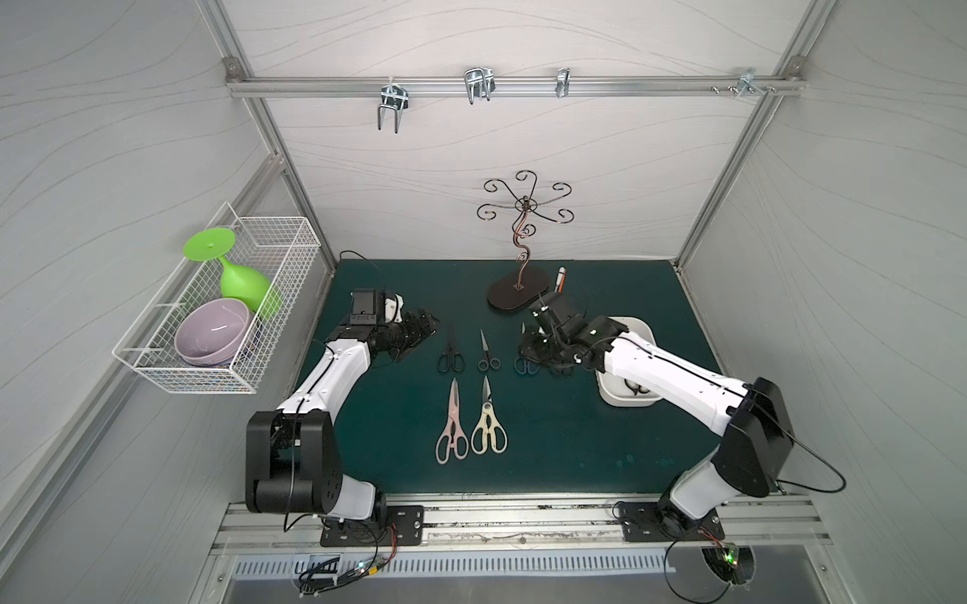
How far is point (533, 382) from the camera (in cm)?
96.6
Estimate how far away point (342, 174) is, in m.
1.011
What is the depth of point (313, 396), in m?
0.484
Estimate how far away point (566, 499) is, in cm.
80.0
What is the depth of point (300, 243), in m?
0.746
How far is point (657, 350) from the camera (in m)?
0.541
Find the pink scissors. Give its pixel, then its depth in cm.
(456, 439), 86.4 cm
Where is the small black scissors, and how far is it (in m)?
(495, 363), 0.994 m
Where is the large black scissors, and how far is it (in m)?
(452, 359), 0.997 m
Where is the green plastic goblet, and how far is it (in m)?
(264, 298), 0.627 m
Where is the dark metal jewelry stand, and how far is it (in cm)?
(519, 289), 114.7 cm
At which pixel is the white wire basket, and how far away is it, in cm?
(224, 312), 62.2 cm
